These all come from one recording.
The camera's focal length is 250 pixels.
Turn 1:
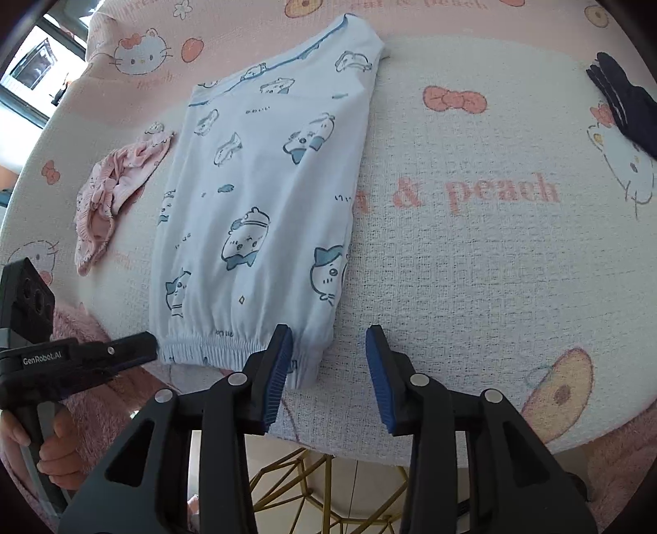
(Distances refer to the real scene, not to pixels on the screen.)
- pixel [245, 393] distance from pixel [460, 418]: 0.071 m
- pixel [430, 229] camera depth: 0.131 m
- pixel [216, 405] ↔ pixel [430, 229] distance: 0.129 m
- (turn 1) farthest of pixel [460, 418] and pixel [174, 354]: pixel [174, 354]
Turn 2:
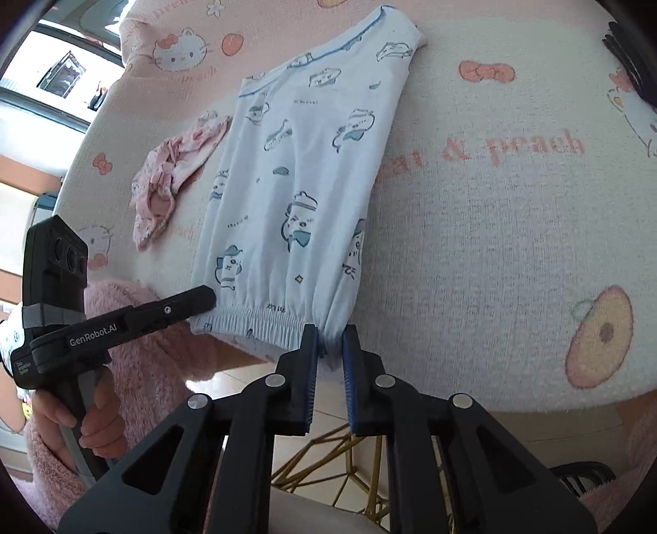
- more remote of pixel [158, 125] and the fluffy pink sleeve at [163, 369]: pixel [158, 125]
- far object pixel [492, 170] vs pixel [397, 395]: pixel [492, 170]
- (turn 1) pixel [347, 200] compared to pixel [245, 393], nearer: pixel [245, 393]
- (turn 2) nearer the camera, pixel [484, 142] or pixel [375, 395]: pixel [375, 395]
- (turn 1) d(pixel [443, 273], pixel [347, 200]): 0.066 m
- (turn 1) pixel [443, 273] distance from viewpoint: 0.123 m
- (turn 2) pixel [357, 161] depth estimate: 0.147 m
